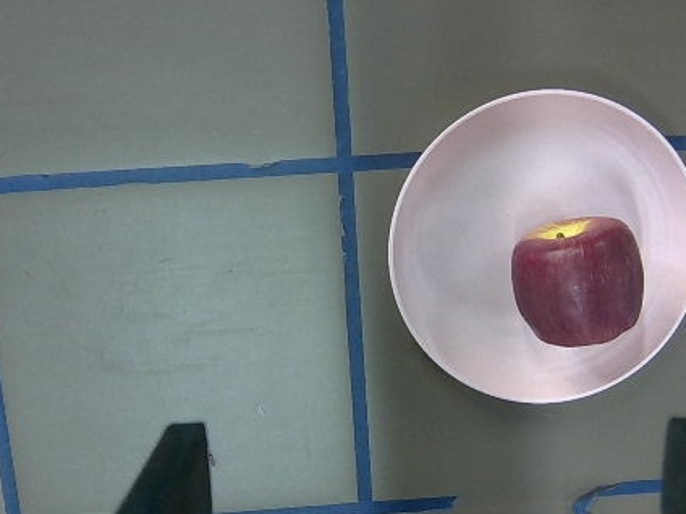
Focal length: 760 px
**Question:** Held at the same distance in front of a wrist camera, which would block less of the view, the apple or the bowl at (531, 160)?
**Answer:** the apple

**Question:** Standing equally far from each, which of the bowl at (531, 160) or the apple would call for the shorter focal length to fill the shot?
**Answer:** the bowl

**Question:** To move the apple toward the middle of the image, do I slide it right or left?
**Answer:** left

